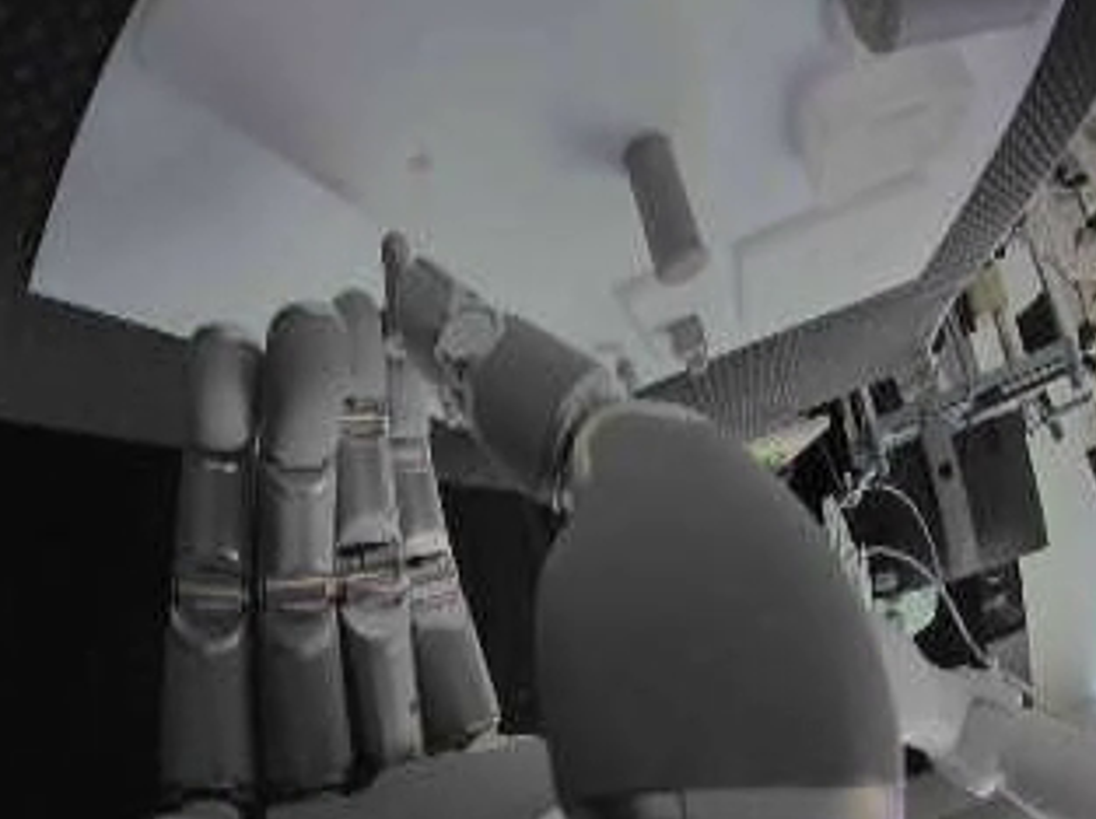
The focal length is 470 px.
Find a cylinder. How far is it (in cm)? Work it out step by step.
Position in the image: (660, 194)
Endpoints: (645, 134), (685, 279)
Span in the image = sqrt((685 - 645)^2 + (279 - 134)^2) = 150 px
Physical span ≈ 4.3 cm
Depth = focal length * physical span / span in the image = 470 * 4.3 / 150 = 13.5 cm
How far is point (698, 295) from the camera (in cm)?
25.5
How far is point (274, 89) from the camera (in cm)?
9.2
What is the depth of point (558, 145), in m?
0.13
